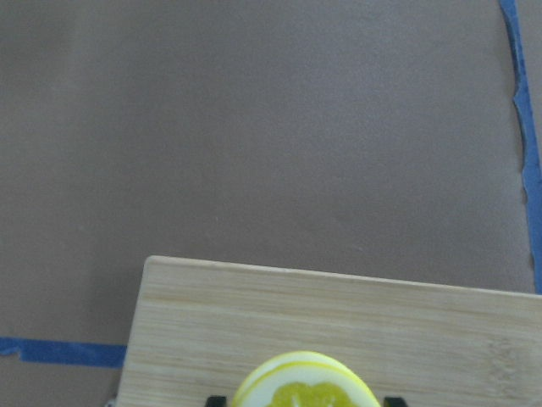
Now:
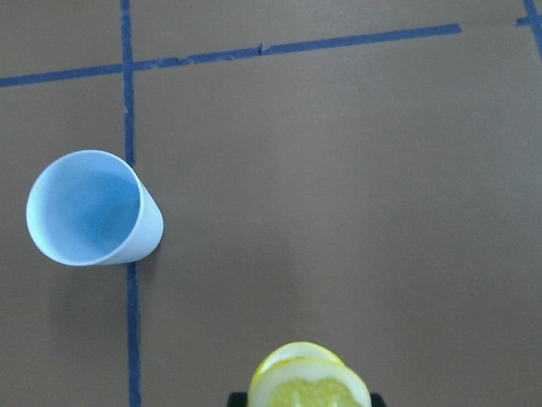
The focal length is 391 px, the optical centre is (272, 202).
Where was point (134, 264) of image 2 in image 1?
out of view
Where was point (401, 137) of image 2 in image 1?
out of view
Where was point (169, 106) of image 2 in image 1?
out of view
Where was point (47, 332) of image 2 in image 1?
out of view
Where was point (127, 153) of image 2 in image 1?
out of view
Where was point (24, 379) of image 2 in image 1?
out of view
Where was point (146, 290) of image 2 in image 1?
out of view
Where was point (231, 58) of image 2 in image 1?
out of view
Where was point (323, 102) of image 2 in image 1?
out of view
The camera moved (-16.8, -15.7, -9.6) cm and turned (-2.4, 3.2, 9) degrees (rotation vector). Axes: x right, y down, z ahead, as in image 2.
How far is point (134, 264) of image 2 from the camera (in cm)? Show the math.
In image 1: out of view, so can't triangulate
Estimated depth ≈ 32.9 cm
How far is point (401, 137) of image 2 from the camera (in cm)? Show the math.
In image 1: out of view, so can't triangulate
Estimated depth ≈ 35.0 cm
